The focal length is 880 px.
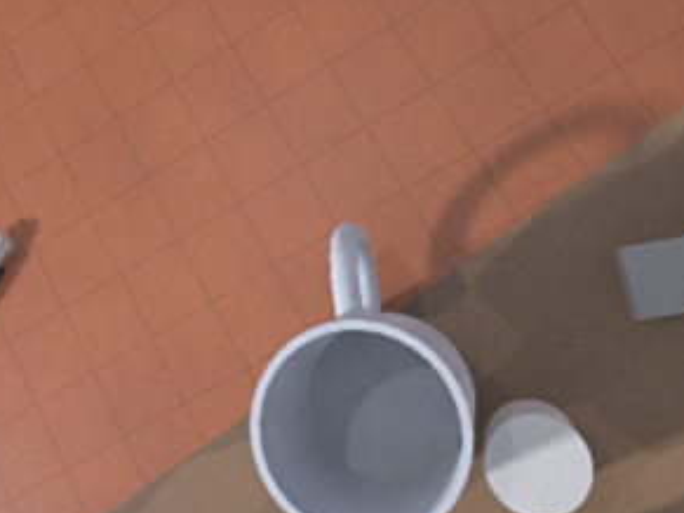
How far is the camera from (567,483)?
0.341 meters

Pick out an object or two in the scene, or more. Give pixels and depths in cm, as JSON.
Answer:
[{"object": "mug", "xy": [365, 415], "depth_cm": 39.2}, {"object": "cylinder", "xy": [537, 460], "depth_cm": 34.3}]

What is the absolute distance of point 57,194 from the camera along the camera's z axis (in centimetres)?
42.4

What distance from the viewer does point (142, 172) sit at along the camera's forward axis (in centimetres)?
41.7

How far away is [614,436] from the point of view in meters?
0.381
